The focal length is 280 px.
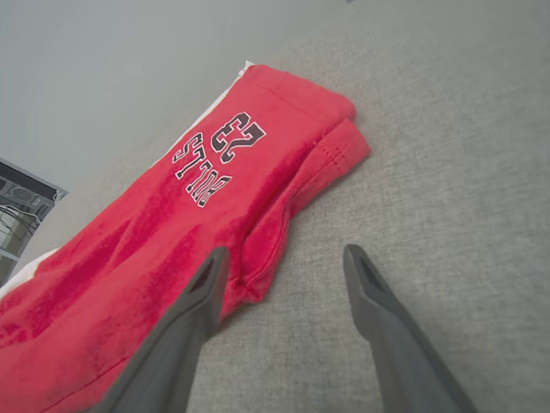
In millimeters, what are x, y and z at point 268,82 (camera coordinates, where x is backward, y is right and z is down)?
(-199, -4, -84)

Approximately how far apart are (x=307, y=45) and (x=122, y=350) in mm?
244

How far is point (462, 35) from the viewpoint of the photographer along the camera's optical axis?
13.5 cm

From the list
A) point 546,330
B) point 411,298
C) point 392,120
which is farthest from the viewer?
point 392,120

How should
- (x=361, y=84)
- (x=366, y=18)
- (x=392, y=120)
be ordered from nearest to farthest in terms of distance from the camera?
(x=392, y=120) → (x=361, y=84) → (x=366, y=18)

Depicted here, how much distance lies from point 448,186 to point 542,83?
0.168ft

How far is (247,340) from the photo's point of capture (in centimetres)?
11.6

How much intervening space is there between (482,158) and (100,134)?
82.7 cm

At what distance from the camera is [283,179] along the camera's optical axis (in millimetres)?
131

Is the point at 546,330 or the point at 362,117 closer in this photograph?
the point at 546,330

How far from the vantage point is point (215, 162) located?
0.585 ft

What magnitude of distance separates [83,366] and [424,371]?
150mm

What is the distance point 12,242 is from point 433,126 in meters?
2.137

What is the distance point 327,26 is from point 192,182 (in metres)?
0.166

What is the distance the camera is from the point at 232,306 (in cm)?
12.0

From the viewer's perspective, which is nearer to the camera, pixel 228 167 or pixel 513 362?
pixel 513 362

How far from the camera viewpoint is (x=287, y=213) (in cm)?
12.6

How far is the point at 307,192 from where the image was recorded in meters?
0.129

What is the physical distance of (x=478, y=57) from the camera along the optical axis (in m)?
0.122

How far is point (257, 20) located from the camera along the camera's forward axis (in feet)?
1.700

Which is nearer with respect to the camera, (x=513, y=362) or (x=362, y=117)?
(x=513, y=362)

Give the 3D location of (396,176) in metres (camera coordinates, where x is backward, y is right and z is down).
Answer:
(-0.114, 0.049, -0.012)

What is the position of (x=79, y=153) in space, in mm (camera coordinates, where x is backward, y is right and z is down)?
(-780, -525, -142)
